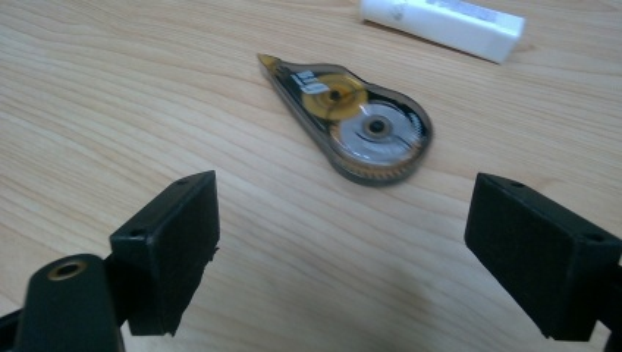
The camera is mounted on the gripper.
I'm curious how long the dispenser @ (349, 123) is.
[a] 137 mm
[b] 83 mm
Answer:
b
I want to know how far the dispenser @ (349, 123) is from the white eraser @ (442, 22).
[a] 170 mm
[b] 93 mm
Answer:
b
